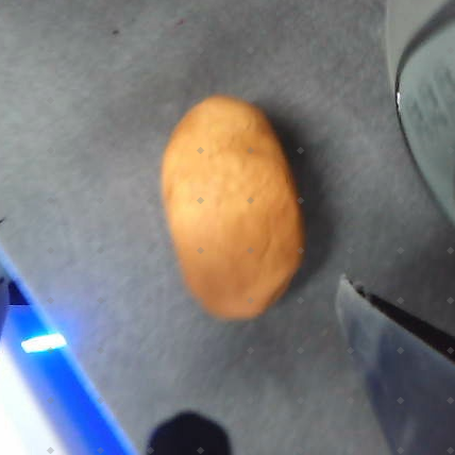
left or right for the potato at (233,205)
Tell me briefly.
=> right
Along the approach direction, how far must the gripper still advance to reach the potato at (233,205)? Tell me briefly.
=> 6 cm in the pointing direction.
